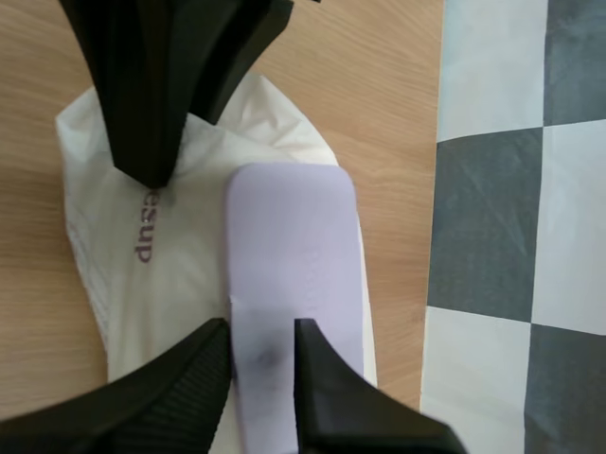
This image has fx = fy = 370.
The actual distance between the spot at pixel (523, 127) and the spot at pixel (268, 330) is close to 28.0 centimeters.
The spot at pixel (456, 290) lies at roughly 32.1 centimeters from the camera.
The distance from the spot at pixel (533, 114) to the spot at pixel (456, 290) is 15.7 centimeters.
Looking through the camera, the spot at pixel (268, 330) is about 13.2 centimeters away.
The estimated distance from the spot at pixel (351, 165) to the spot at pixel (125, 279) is 18.2 centimeters.
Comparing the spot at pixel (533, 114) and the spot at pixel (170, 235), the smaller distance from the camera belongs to the spot at pixel (170, 235).
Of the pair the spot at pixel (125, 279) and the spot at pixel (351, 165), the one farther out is the spot at pixel (351, 165).
